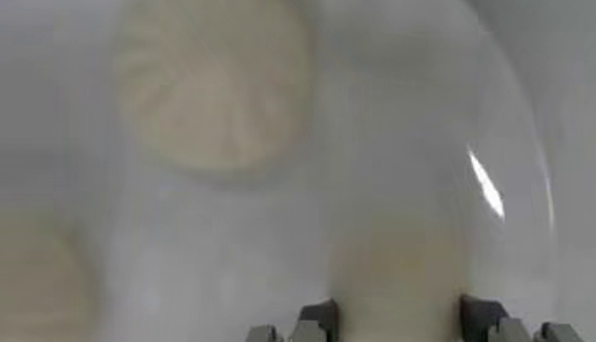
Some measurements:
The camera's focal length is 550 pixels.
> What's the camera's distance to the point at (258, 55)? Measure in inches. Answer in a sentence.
From where the picture was taken, the point at (258, 55) is about 9.2 inches away.
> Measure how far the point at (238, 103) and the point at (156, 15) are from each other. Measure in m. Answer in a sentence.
A straight line from the point at (238, 103) to the point at (156, 15) would be 0.046 metres long.
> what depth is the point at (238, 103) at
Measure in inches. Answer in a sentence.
The range from the camera to the point at (238, 103) is 9.3 inches.
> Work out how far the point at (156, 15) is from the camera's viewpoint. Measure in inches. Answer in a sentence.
In this image, the depth of the point at (156, 15) is roughly 8.9 inches.
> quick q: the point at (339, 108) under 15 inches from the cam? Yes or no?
yes
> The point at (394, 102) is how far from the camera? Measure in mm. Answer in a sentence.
Seen from the camera, the point at (394, 102) lies at a depth of 245 millimetres.
